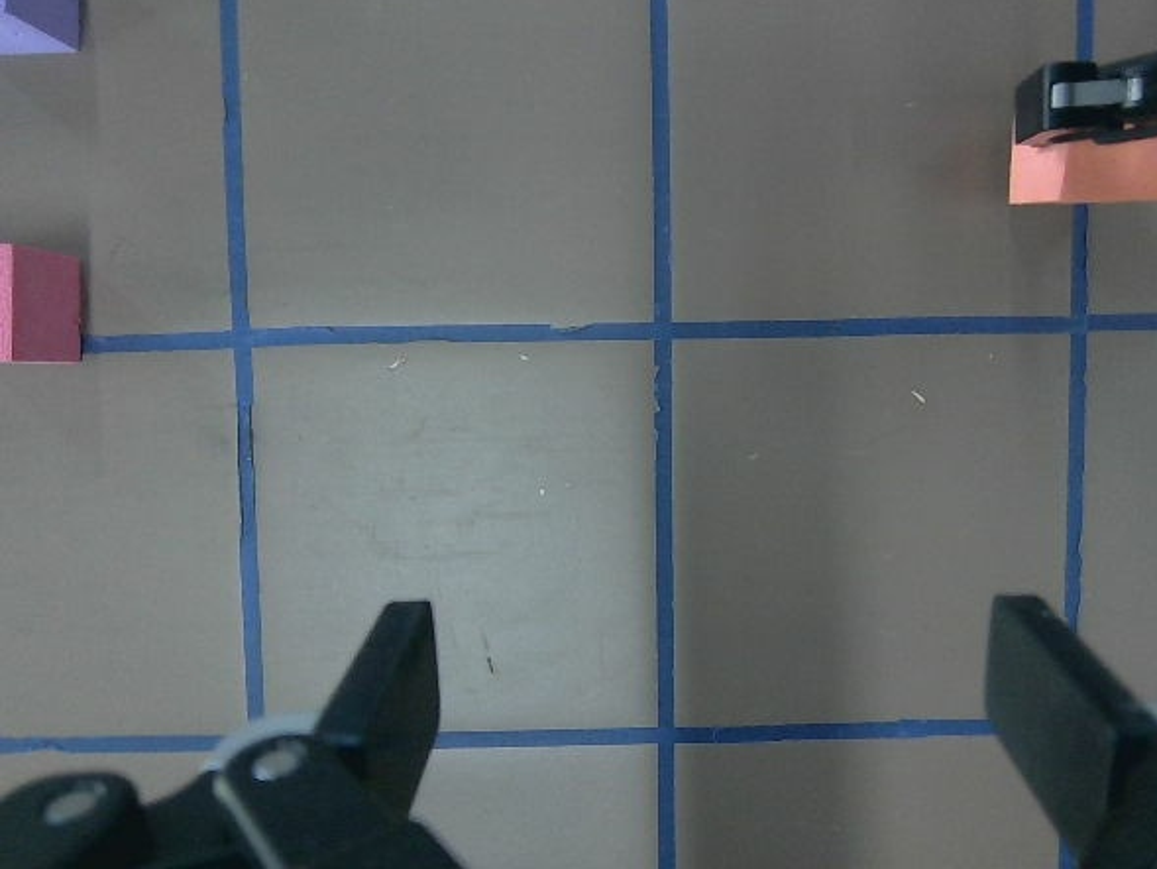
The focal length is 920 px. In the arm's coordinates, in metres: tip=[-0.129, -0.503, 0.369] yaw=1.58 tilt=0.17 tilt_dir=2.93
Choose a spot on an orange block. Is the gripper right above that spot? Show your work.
Orange block: pixel (1075, 172)
Spot straight below the gripper: (656, 436)
Error right in the image: about 0.205 m
Error up in the image: about 0.133 m
Image right, in the arm's axes = (cos(yaw), sin(yaw)) = (cos(1.58), sin(1.58)) = (-0.009, 1.000)
Image up, in the arm's axes = (-sin(yaw), cos(yaw)) = (-1.000, -0.009)
Move = error right * image right + error up * image up = 0.205 * (-0.009, 1.000) + 0.133 * (-1.000, -0.009) = (-0.135, 0.204) m
Target = tip + move = (-0.129, -0.503) + (-0.135, 0.204) = (-0.264, -0.299) m
Distance to move = sqrt((-0.135)^2 + 0.204^2) = 0.245 m
Lined up (within 0.02 m)? 0.245 >= 0.02, so no
